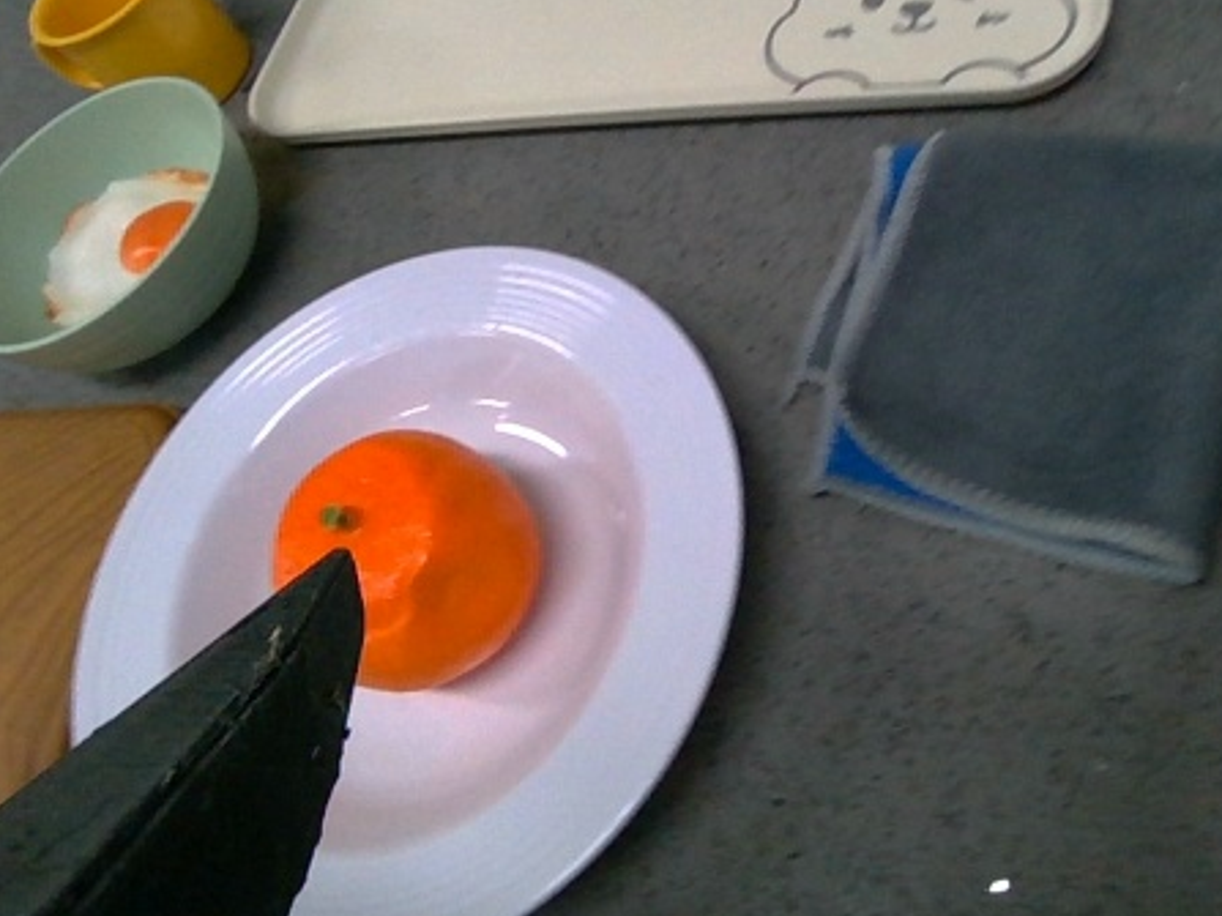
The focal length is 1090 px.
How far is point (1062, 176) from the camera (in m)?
0.335
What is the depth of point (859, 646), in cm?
30.1
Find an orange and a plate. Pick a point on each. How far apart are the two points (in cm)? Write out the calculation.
Orange: pixel (436, 526), depth ≈ 29.6 cm
Plate: pixel (485, 786), depth ≈ 29.6 cm
Gap across the image ≈ 7.2 cm
Depth gap = 29.6 - 29.6 = 0.0 cm
Straight-line distance = √(gap across the image² + depth gap²) = √(7.2² + 0.0²) = 7.2 cm
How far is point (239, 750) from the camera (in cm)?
7.7
